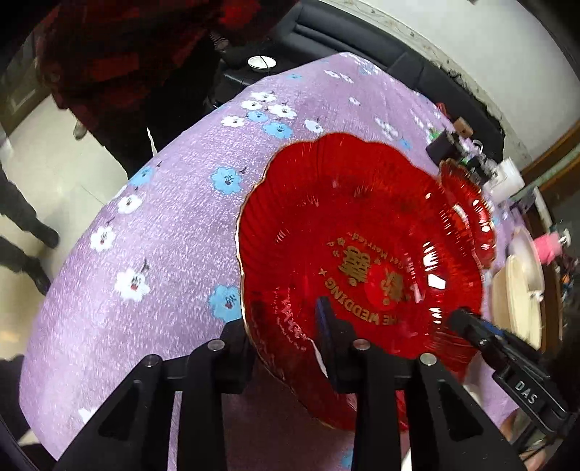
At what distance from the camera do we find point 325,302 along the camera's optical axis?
11.2 centimetres

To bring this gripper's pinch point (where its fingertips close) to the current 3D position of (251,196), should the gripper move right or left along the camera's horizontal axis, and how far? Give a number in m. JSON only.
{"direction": "left", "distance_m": 0.019}

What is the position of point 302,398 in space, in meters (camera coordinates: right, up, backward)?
(0.006, -0.071, -0.085)

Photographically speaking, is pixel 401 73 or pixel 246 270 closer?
pixel 246 270

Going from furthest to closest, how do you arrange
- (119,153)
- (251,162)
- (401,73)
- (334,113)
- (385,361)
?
(401,73) > (119,153) > (334,113) > (251,162) > (385,361)

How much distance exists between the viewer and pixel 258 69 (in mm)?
798

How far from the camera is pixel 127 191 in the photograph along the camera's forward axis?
12.3 cm

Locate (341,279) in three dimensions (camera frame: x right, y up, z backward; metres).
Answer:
(0.037, -0.025, -0.153)

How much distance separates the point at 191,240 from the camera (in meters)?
0.125

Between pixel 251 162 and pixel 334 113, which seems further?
pixel 334 113

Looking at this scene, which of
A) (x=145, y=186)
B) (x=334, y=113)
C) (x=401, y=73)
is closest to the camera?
(x=145, y=186)

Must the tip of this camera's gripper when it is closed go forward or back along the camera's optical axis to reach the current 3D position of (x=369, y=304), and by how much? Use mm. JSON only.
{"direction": "forward", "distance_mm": 22}

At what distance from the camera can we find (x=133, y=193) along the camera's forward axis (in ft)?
0.404

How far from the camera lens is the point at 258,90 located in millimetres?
206

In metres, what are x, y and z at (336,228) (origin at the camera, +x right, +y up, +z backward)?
(0.036, 0.011, -0.165)

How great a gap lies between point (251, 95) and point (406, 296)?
248 mm

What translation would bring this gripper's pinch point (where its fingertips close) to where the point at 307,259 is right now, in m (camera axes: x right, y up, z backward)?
(0.012, 0.025, -0.018)

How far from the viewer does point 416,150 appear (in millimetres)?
283

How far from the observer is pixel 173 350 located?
100 millimetres

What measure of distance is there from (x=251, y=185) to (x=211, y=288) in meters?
0.077

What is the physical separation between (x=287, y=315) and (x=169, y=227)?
89mm

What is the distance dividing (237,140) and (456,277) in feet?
0.746

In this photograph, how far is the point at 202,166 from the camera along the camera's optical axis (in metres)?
0.146

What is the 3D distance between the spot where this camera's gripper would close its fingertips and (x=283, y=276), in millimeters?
16

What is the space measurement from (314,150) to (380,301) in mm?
121

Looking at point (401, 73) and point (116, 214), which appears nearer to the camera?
point (116, 214)

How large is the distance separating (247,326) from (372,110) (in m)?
0.340
